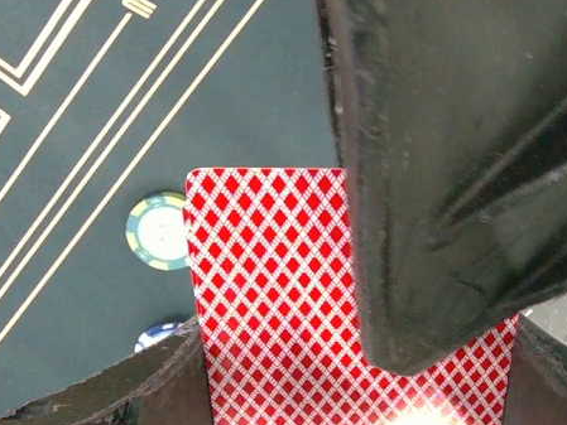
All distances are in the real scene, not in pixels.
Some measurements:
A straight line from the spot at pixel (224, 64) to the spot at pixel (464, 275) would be 8.4 inches long.
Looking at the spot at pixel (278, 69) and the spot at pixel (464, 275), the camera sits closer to the spot at pixel (464, 275).
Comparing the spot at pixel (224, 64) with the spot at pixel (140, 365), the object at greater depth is the spot at pixel (224, 64).
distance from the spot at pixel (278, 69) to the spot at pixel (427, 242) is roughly 8.2 inches
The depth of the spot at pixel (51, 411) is 3.0 inches.
